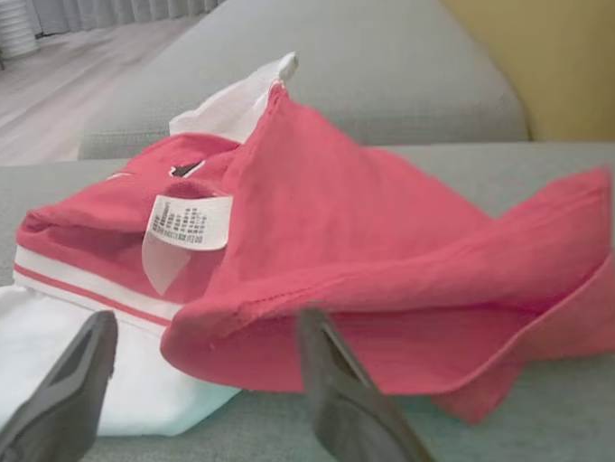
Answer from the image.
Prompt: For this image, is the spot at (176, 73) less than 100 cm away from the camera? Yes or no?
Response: yes

